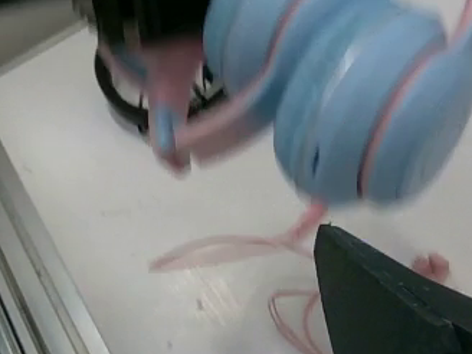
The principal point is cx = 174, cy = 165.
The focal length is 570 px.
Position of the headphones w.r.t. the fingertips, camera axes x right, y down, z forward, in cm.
(7.4, -4.6, 5.3)
